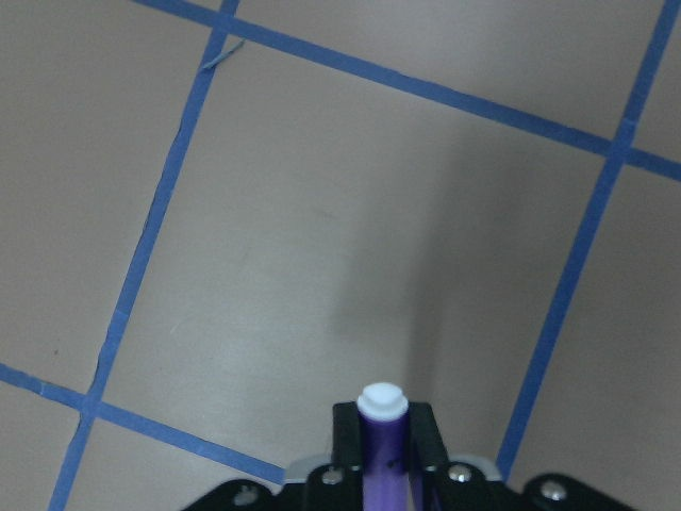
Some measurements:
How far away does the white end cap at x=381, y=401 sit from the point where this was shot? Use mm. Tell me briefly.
The z-distance from the camera to the white end cap at x=381, y=401 is 148 millimeters.
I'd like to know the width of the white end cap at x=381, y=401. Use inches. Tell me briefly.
Measured across, the white end cap at x=381, y=401 comes to 0.6 inches.
